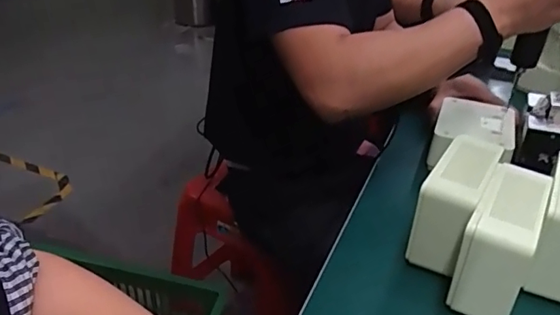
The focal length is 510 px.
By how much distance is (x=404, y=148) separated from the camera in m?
0.753

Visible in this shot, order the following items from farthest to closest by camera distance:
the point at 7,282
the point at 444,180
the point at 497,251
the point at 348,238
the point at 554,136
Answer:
the point at 554,136 → the point at 348,238 → the point at 444,180 → the point at 497,251 → the point at 7,282

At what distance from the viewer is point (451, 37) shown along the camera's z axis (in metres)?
0.625

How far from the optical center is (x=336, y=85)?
607mm

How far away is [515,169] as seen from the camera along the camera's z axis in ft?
1.776

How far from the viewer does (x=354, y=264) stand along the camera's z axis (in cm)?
55.7

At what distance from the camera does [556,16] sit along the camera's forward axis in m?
0.645

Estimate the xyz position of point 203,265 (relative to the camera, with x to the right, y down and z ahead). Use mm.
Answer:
(-208, 294, 1369)

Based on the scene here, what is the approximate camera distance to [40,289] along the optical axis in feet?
1.024

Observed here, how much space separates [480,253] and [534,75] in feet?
1.975

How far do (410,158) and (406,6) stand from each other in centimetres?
54.2

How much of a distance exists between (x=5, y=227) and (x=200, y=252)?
1.037 metres

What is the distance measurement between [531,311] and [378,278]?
147 millimetres

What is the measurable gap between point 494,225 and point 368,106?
0.236m

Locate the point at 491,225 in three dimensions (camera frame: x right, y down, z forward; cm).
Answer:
(18.5, 6.0, 45.5)

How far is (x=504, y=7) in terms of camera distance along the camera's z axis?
0.646m

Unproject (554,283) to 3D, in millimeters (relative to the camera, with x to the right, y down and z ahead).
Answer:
(264, 122, 500)

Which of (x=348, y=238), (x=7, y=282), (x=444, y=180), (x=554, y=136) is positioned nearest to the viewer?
(x=7, y=282)

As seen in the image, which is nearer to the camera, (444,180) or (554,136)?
(444,180)

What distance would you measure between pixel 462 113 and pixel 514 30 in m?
0.151

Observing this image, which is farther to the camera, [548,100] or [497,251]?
[548,100]

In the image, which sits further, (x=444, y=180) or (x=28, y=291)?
(x=444, y=180)

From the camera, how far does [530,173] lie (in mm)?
536
